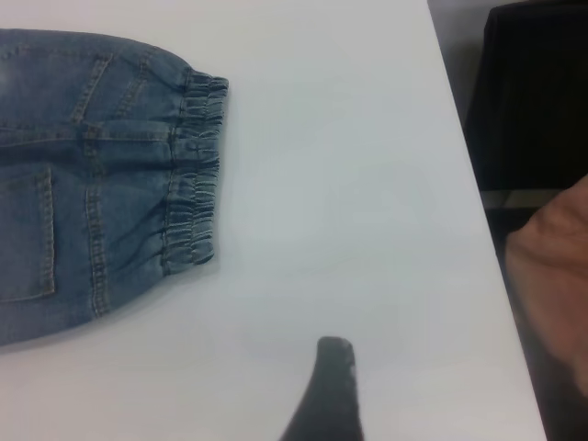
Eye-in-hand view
Query: For this photo, is the spot at pixel (213, 54) or the spot at pixel (109, 205) closer to the camera?
Result: spot at pixel (109, 205)
Query: Which of the spot at pixel (216, 26) and the spot at pixel (212, 315) is the camera farther from?
Result: spot at pixel (216, 26)
Query: what is distance of the spot at pixel (457, 354) to the camera
Measure in inches.
Result: 16.9
